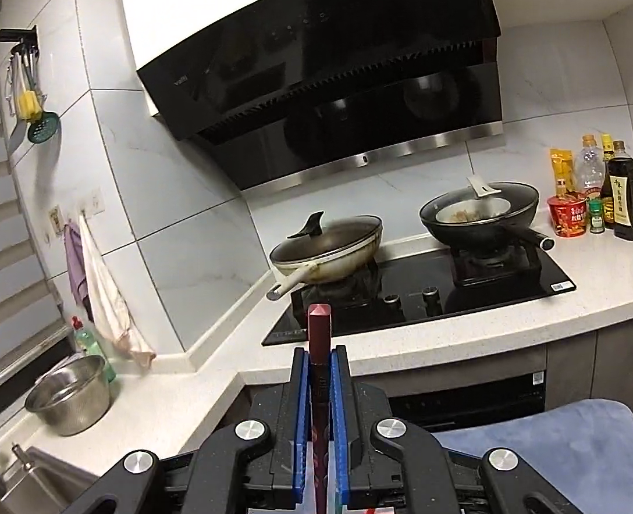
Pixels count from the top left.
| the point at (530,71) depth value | 35 in. |
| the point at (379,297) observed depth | 37 in. |
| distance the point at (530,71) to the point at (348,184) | 29 in. |
